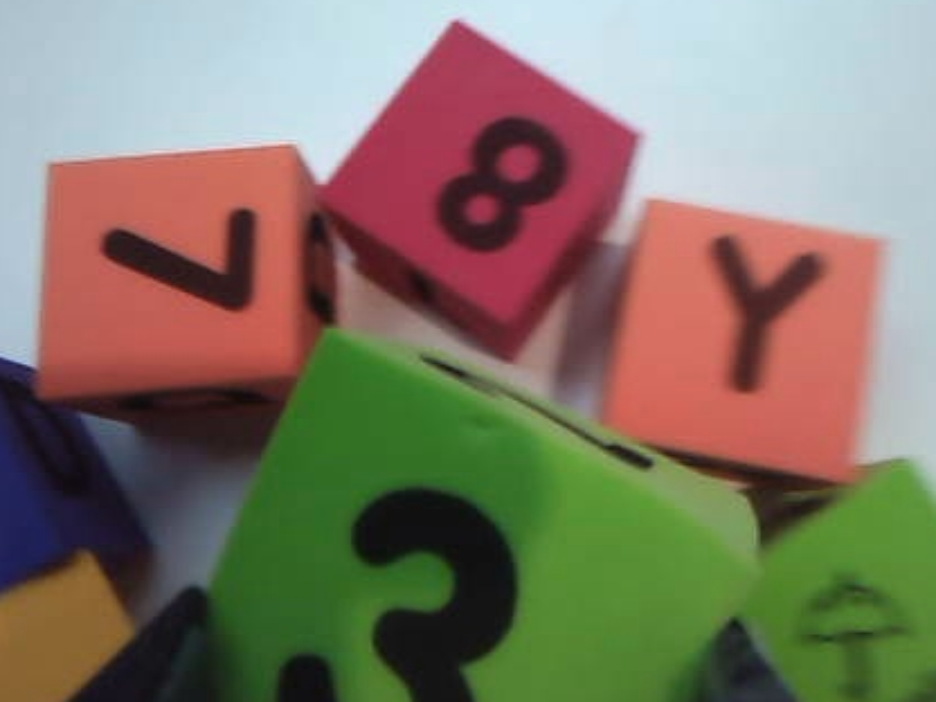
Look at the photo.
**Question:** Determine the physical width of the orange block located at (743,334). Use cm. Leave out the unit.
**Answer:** 5.0

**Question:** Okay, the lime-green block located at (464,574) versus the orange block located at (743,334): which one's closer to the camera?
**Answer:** lime-green block

